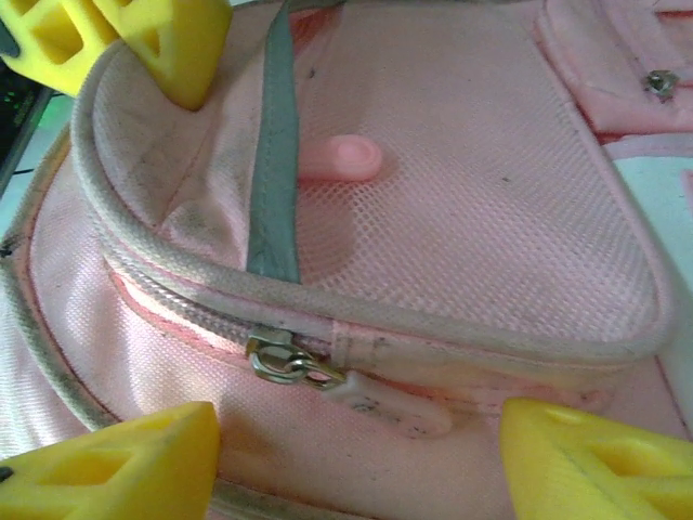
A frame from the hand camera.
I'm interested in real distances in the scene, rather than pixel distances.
Prompt: How far is point (427, 382) from point (134, 306)?
Response: 7 centimetres

Prompt: I need to know: is point (427, 382) over 4 centimetres from the camera? Reply YES or NO.
Response: YES

Prompt: I need to know if point (211, 42) is closer than 5 centimetres to the camera. Reply YES or NO.
Response: NO

Prompt: Camera distance of point (363, 157)?
Response: 12 centimetres

Prompt: Checking: how far is point (191, 138) from my camera right now?
Response: 12 centimetres

Prompt: Depth estimate for point (265, 269), please.
Response: 9 centimetres

Prompt: Please report the distance between the lens and point (134, 306).
Response: 10 centimetres

